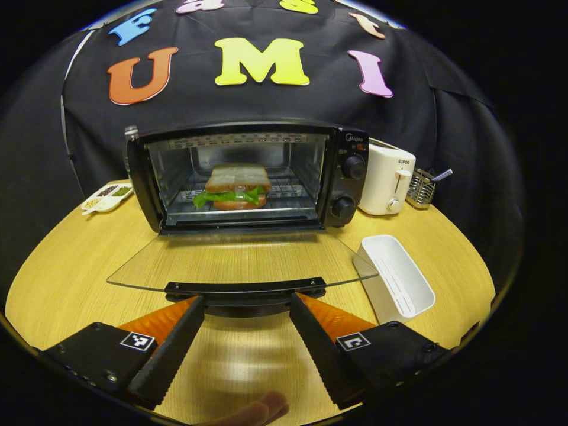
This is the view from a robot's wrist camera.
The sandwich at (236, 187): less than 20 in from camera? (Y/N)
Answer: Y
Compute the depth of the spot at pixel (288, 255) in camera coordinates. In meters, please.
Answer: 0.270 m
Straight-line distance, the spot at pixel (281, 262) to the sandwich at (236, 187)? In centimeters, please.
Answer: 13.7 cm
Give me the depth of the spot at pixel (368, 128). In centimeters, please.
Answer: 63.1 cm
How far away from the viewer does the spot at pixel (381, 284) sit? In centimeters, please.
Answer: 18.5 cm
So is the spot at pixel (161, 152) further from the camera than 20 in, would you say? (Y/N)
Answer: N
